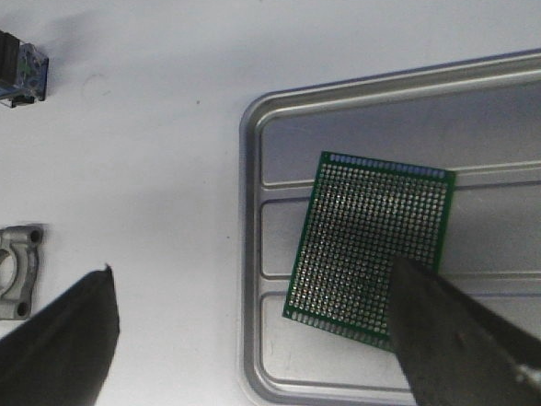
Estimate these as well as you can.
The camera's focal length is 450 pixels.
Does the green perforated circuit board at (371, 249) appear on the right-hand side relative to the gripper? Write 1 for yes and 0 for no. 1
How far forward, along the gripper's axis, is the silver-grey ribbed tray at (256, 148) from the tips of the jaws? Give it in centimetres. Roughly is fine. 13 centimetres
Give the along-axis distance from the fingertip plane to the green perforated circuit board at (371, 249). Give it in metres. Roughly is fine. 0.08 metres
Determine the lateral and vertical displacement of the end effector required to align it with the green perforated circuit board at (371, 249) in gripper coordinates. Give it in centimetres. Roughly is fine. 5 centimetres to the right, 3 centimetres down
